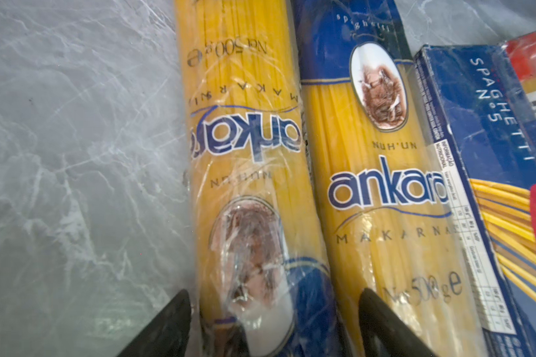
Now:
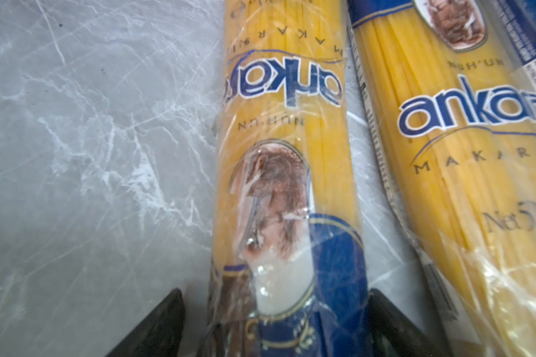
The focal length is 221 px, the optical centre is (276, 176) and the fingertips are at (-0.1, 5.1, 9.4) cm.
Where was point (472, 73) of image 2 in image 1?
[391, 154]
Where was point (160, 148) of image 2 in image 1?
[93, 195]
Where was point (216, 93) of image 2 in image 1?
[160, 137]
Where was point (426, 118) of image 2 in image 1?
[350, 194]
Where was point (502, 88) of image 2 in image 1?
[411, 171]
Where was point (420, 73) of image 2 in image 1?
[350, 148]
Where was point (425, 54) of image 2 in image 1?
[356, 131]
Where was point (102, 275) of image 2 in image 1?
[19, 335]
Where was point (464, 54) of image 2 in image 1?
[386, 135]
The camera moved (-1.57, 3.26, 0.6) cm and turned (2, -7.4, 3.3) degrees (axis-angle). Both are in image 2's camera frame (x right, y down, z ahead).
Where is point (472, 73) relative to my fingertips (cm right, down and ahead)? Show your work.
Same point in image 1: (391, 154)
Lens distortion: small
Corrected for the turn = (391, 154) rotated by (-2, 7.4, -3.3) degrees = (428, 152)
Disparity in y = 152 − 73 = 79 px
Pixels from centre = 152 − 176 = -24 px
Depth = (focal length × move down − pixels from centre × move ahead) / disparity = (221 × 3.26 − (-24) × 0.6) / 79 = (720.46 − (-14.4)) / 79 = 734.86 / 79 = 9.3 cm
Right of the camera ≈ 8.3 cm
Down from the camera ≈ -4.1 cm
From the fingertips = (right, down, depth) − fingertips = (8.3, -4.1, 9.3) − (-0.1, 5.1, 9.4) = (8.4, -9.2, -0.1) cm
Between the fingers? no
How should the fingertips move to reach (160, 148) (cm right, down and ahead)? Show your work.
Same point in image 1: (93, 195)
Lens distortion: small
Corrected for the turn = (93, 195) rotated by (-2, 7.4, -3.3) degrees = (137, 210)
Disparity in y = 210 − 148 = 62 px
Pixels from centre = 210 − 176 = 34 px
Depth = (focal length × move down − pixels from centre × move ahead) / disparity = (221 × 3.26 − 34 × 0.6) / 62 = (720.46 − 20.4) / 62 = 700.06 / 62 = 11.3 cm
Right of the camera = (x − centre x) × depth / focal length = (160 − 276) × 11.3 / 221 = -5.9 cm
Down from the camera = (y − centre y) × depth / focal length = (148 − 176) × 11.3 / 221 = -1.4 cm
From the fingertips = (right, down, depth) − fingertips = (-5.9, -1.4, 11.3) − (-0.1, 5.1, 9.4) = (-5.8, -6.5, 1.9) cm
Between the fingers? no
